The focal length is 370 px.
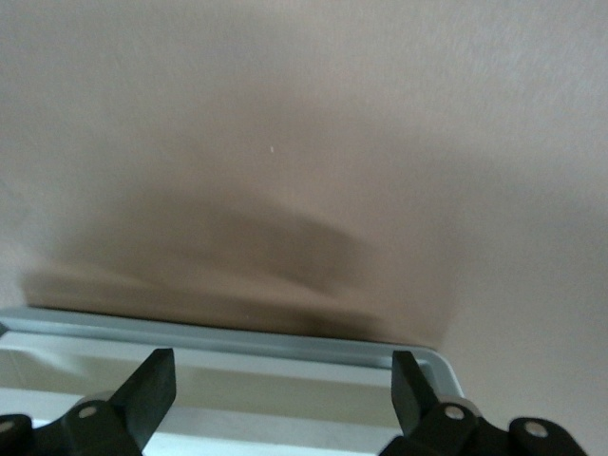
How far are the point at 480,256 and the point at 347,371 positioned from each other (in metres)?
0.100

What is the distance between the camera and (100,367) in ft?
0.703

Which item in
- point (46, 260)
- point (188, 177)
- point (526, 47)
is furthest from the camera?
point (46, 260)

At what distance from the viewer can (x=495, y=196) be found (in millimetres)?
181

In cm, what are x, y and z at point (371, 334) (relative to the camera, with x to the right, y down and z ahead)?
(4.0, 6.4, 22.9)

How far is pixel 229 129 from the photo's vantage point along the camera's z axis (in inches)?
6.86

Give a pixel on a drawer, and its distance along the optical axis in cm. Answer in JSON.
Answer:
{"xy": [285, 365], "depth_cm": 21.7}

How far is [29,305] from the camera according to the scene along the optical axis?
9.23 inches

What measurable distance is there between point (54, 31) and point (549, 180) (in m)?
0.235

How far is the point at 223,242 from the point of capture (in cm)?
20.4

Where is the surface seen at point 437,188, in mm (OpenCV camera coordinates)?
(64, -21, 181)

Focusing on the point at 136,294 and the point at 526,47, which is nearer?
the point at 526,47

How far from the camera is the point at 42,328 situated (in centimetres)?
21.9

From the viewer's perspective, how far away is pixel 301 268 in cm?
20.9

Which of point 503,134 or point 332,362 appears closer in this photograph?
point 503,134

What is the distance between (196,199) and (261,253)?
0.150 feet

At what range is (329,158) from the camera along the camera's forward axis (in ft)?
0.584

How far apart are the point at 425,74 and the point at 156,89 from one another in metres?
0.120
